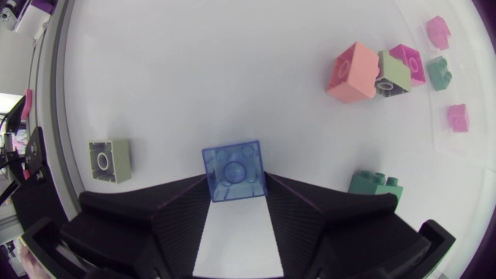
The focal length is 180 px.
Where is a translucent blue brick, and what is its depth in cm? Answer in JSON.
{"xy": [233, 161], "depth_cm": 12.0}
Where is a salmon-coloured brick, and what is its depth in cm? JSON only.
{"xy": [355, 70], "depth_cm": 8.1}
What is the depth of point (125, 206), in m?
0.05
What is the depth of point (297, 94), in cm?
11.3
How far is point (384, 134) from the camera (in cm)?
10.9
